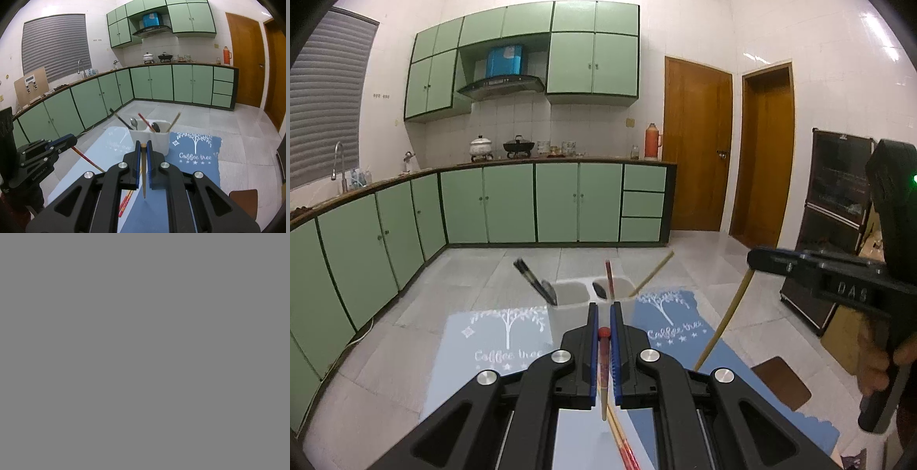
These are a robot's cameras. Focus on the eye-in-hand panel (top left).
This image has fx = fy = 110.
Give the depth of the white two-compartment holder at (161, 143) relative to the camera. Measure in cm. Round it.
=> It's 38 cm away.
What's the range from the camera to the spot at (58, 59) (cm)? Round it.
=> Roughly 131 cm from the viewpoint.
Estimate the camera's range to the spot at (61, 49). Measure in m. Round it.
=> Depth: 1.29 m.
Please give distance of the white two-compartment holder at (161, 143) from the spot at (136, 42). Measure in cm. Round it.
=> My estimate is 258 cm.
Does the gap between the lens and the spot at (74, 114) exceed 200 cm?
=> No
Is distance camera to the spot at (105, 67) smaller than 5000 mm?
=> Yes
